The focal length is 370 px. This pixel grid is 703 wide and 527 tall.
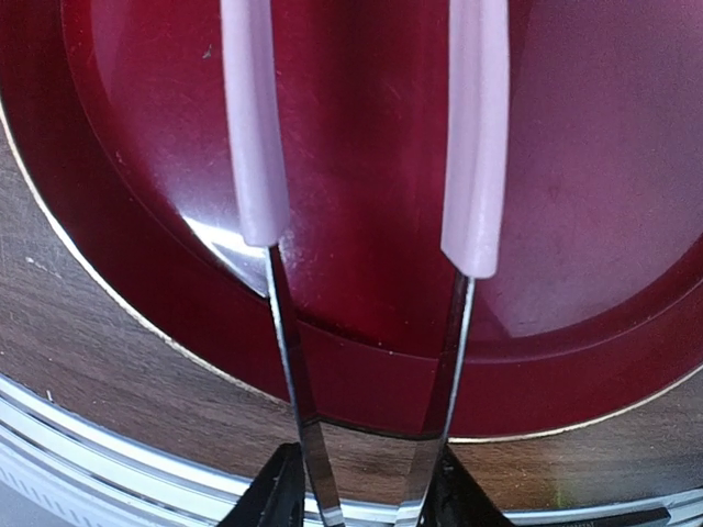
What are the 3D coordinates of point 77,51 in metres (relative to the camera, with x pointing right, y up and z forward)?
(-0.082, 0.061, 0.075)

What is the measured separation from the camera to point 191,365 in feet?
0.368

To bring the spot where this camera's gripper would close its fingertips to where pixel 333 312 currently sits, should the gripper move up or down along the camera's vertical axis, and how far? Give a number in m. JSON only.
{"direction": "up", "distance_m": 0.041}

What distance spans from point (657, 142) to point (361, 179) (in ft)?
0.297

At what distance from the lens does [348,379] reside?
0.093m

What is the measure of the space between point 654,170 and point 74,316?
20.0 cm

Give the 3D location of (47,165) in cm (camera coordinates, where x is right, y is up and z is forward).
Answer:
(-7.7, 2.4, 6.9)

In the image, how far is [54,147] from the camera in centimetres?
7.1

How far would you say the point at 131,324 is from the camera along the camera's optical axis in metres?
0.108

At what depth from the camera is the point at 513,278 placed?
9.7cm

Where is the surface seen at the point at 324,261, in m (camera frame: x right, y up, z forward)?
(-0.008, 0.000, 0.096)

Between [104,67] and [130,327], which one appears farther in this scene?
[130,327]

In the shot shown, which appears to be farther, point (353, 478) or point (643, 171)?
point (353, 478)

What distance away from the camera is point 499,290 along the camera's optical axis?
0.098 metres

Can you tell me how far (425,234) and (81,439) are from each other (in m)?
0.178

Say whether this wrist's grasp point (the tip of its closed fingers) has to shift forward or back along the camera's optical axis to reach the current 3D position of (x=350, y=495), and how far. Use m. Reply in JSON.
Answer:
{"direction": "forward", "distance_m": 0.040}

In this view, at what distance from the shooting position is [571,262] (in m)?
0.095

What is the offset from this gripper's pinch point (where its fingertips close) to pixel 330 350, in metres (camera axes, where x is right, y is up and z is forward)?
(-0.009, 0.030, 0.006)

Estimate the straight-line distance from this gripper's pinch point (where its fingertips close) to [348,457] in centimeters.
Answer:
3.7

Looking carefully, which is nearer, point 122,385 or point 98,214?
point 98,214

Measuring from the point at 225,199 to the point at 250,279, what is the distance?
0.074 feet

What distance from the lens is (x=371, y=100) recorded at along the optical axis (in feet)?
0.273

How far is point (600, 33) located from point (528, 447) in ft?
0.474

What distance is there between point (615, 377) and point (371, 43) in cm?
11.7

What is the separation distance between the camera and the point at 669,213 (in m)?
0.089
